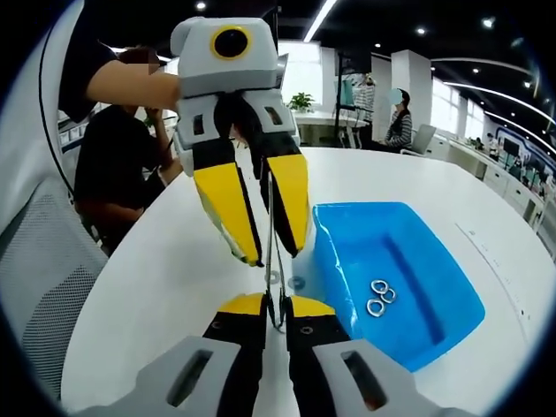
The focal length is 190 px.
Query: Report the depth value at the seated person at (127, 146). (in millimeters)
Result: Around 529 mm
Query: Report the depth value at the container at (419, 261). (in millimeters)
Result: Around 150 mm
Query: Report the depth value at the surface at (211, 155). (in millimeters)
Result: Around 85 mm
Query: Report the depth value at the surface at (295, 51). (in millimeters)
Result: Around 3011 mm
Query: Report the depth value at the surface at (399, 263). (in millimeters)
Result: Around 172 mm
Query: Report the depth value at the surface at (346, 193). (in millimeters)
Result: Around 321 mm
